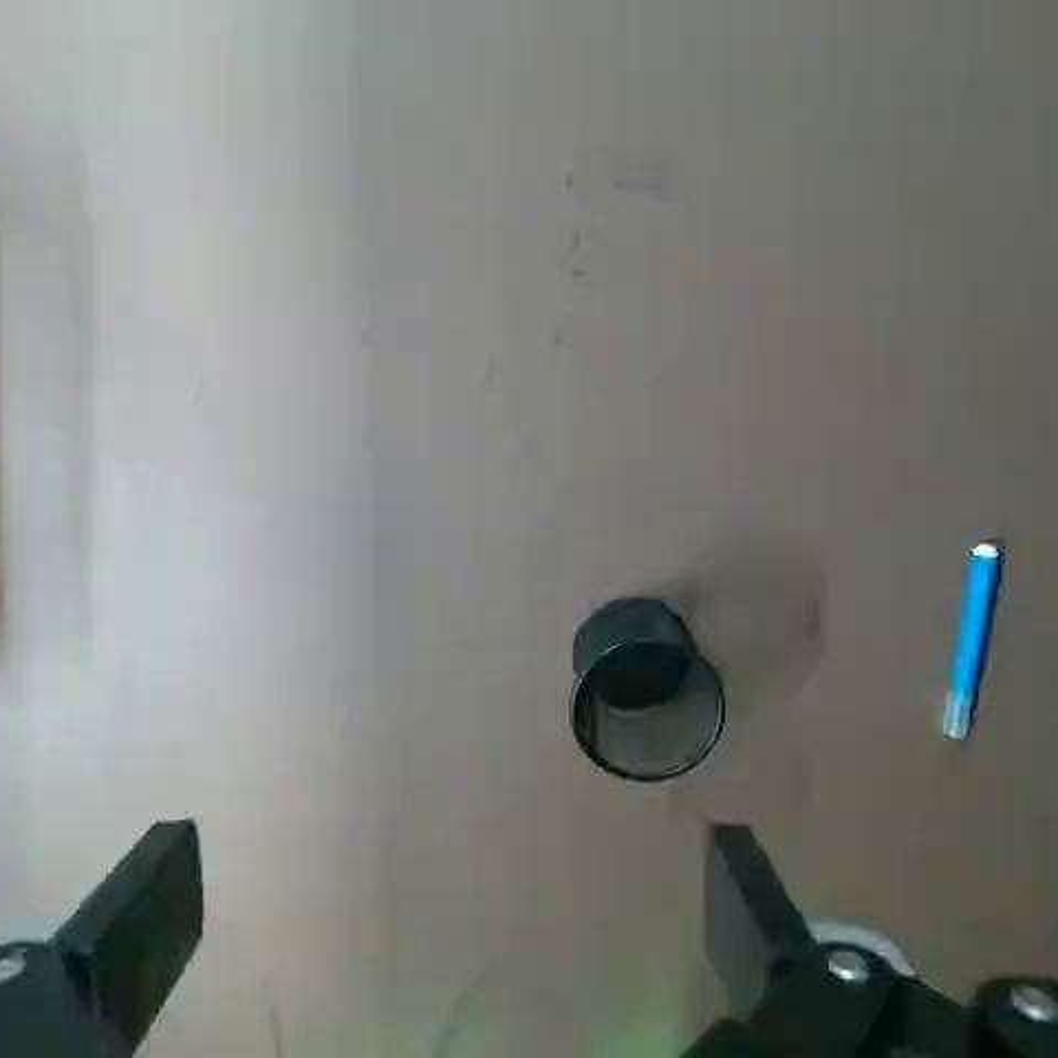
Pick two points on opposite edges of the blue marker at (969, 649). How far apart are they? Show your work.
True size ~ 13.9 cm
Edge pixels: (954, 739), (988, 544)
Size in pixels = sqrt((988 - 954)**2 + (739 - 544)**2) = 198 px
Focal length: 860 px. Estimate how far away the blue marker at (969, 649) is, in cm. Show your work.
Depth = focal length * true size / size in pixels = 860 * 13.9 / 198 = 60.4 cm
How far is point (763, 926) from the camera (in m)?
0.105
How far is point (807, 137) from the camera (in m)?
0.518
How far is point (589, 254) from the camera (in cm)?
54.0
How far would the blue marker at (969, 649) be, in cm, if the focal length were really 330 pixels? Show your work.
Depth = focal length * true size / size in pixels = 330 * 13.9 / 198 = 23.2 cm
